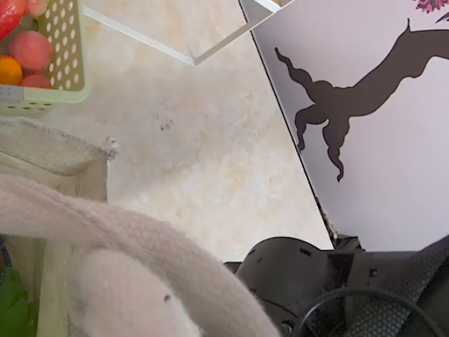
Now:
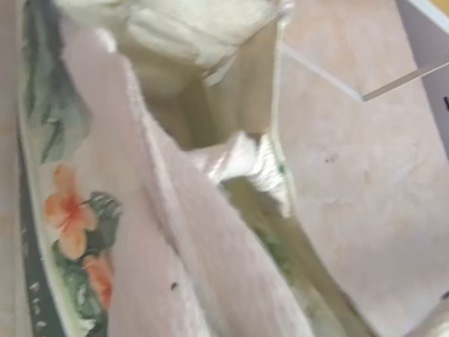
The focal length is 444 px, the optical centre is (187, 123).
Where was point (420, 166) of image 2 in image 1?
[253, 117]
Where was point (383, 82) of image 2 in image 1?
[214, 42]
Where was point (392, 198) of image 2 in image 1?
[228, 152]
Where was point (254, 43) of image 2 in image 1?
moved
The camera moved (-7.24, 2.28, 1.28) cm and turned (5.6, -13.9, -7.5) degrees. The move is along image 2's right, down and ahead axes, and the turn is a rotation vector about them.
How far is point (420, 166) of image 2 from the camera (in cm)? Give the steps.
In image 1: (253, 117)
Lens distortion: small
With the camera's turn undone = (253, 117) rotated by (-5.6, 13.9, 7.5) degrees = (367, 178)
Parallax in x = 367 - 420 = -53 px
Pixels from centre = 367 - 187 = 180 px
Depth = (focal length · move right - pixels from centre · move ahead) / parallax = (444 · (-7.24) - 180 · 1.28) / (-53) = (-3214.56 - 230.4) / (-53) = -3444.96 / (-53) = 65.0 cm
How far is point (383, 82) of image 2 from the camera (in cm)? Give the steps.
In image 1: (214, 42)
Lens distortion: small, but non-square pixels can throw off triangulation
Depth by eye ≈ 66.1 cm
